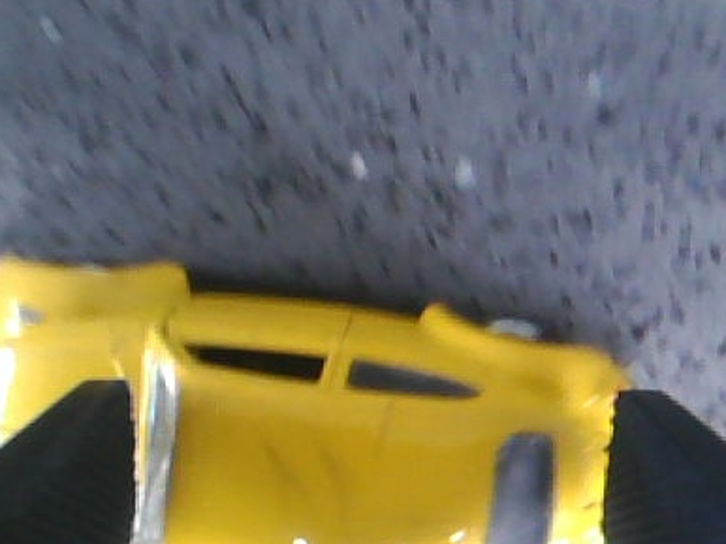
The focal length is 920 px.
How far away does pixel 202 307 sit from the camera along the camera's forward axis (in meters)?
0.120

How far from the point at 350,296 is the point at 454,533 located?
5.9 centimetres

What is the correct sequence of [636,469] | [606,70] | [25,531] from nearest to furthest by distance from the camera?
[25,531] → [636,469] → [606,70]

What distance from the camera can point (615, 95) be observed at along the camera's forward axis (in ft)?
0.492

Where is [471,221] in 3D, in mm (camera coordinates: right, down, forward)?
(18, -9, 154)

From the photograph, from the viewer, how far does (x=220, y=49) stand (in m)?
0.152

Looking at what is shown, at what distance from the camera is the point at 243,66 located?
15.2cm

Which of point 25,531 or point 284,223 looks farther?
point 284,223

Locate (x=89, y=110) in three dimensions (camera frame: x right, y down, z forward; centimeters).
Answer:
(-4.6, -2.7, 15.5)

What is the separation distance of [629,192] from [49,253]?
0.098 m

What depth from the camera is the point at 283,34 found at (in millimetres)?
151

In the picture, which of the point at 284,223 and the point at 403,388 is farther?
the point at 284,223

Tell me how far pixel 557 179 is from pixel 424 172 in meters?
0.022

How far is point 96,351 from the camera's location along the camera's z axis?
117 millimetres

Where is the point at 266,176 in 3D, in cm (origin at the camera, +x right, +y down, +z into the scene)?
(-1.6, -1.6, 15.5)

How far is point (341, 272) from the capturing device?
15.7 centimetres

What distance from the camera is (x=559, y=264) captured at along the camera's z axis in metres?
0.155

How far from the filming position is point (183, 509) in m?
0.109

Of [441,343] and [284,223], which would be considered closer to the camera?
[441,343]

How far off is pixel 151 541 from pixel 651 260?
0.091 m

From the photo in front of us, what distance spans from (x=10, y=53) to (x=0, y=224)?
0.029m

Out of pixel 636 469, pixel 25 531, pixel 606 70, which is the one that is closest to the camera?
pixel 25 531

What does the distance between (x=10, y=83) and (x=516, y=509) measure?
107 mm
